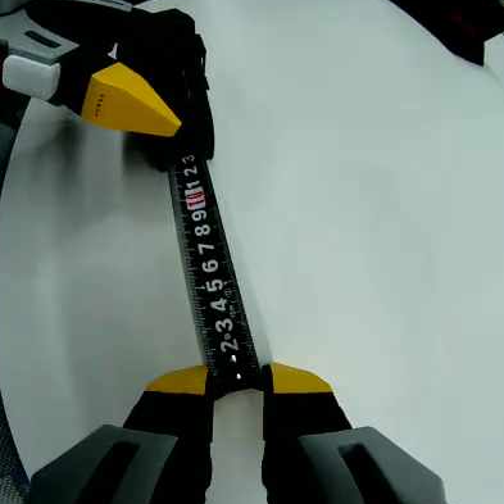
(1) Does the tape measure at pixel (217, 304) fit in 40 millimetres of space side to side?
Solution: yes
